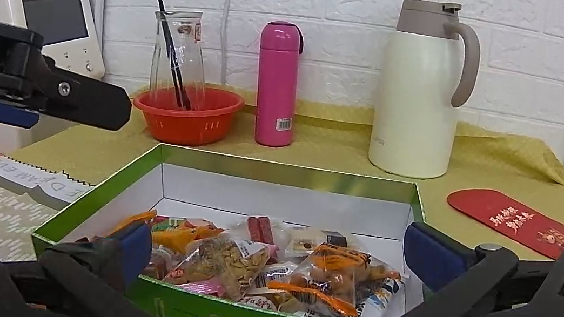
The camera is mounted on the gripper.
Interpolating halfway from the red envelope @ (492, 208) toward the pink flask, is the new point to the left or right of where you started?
left

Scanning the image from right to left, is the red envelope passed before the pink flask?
yes

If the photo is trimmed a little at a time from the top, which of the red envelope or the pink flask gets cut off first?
the pink flask

